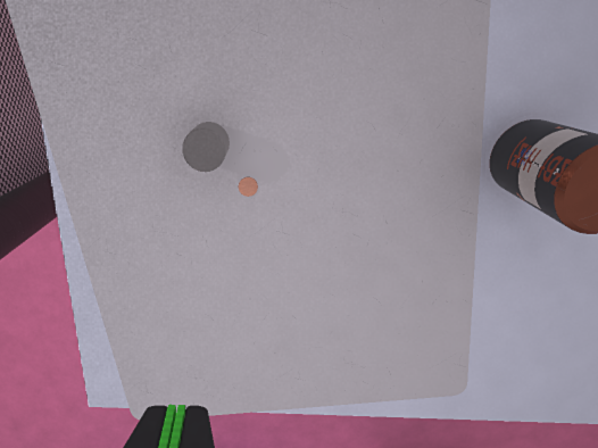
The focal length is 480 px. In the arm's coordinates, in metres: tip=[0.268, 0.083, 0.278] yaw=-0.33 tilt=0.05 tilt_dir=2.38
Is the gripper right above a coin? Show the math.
Coin: at (248, 187)
Going straight down, the gripper lands at: (242, 172)
Gap right in the image ≈ 0.006 m
Gap up in the image ≈ -0.014 m
Image right, in the arm's axes = (cos(yaw), sin(yaw)) = (cos(-0.33), sin(-0.33)) = (0.946, -0.324)
Image up, in the arm's axes = (-sin(yaw), cos(yaw)) = (0.324, 0.946)
Move = gap right × image right + gap up × image up = 0.006 × (0.946, -0.324) + (-0.014) × (0.324, 0.946) = (0.001, -0.015) m
Goal = tip + move = (0.268, 0.083) + (0.001, -0.015) = (0.269, 0.068) m
Length of the move = √(0.001² + (-0.015)²) = 0.015 m
Lined up (within 0.02 m)? 0.015 < 0.02, so yes
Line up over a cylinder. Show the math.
Cylinder: at (206, 147)
Going straight down, the gripper lands at: (242, 172)
Gap right in the image ≈ -0.028 m
Gap up in the image ≈ 0.029 m
Image right, in the arm's axes = (cos(yaw), sin(yaw)) = (cos(-0.33), sin(-0.33)) = (0.946, -0.324)
Image up, in the arm's axes = (-sin(yaw), cos(yaw)) = (0.324, 0.946)
Move = gap right × image right + gap up × image up = -0.028 × (0.946, -0.324) + 0.029 × (0.324, 0.946) = (-0.017, 0.037) m
Goal = tip + move = (0.268, 0.083) + (-0.017, 0.037) = (0.251, 0.120) m
Length of the move = √((-0.017)² + 0.037²) = 0.041 m
Lined up already (within 0.02 m)? 0.041 ≥ 0.02, so no
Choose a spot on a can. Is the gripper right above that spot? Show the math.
Can: at (563, 173)
Going straight down, the gripper lands at: (242, 172)
Gap right in the image ≈ 0.228 m
Gap up in the image ≈ 0.032 m
Image right, in the arm's axes = (cos(yaw), sin(yaw)) = (cos(-0.33), sin(-0.33)) = (0.946, -0.324)
Image up, in the arm's axes = (-sin(yaw), cos(yaw)) = (0.324, 0.946)
Move = gap right × image right + gap up × image up = 0.228 × (0.946, -0.324) + 0.032 × (0.324, 0.946) = (0.226, -0.044) m
Goal = tip + move = (0.268, 0.083) + (0.226, -0.044) = (0.494, 0.039) m
Length of the move = √(0.226² + (-0.044)²) = 0.230 m
Lined up (within 0.02 m)? 0.230 ≥ 0.02, so no
